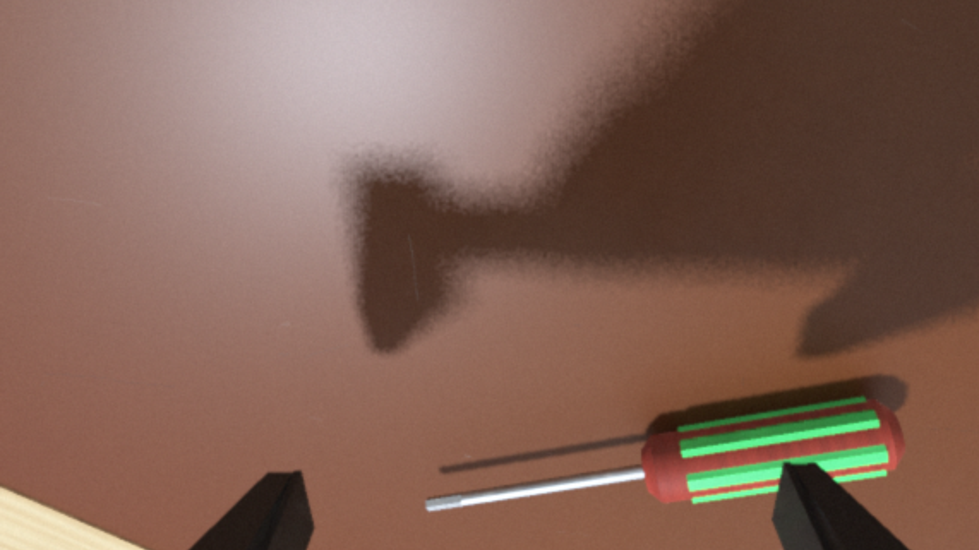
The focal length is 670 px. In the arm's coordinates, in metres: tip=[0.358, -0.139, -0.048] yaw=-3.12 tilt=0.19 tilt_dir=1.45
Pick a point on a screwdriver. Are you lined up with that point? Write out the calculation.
Screwdriver: at (738, 454)
Where the gripper would land: (546, 364)
Offset right in the image ≈ 0.045 m
Offset up in the image ≈ -0.016 m
Image right, in the arm's axes = (cos(yaw), sin(yaw)) = (cos(-3.12), sin(-3.12)) = (-1.000, -0.022)
Image up, in the arm's axes = (-sin(yaw), cos(yaw)) = (0.022, -1.000)
Move = offset right × image right + offset up × image up = 0.045 × (-1.000, -0.022) + (-0.016) × (0.022, -1.000) = (-0.045, 0.015) m
New position = tip + move = (0.358, -0.139) + (-0.045, 0.015) = (0.313, -0.124) m
Length of the move = √((-0.045)² + 0.015²) = 0.047 m
Lined up (within 0.02 m)? 0.047 ≥ 0.02, so no
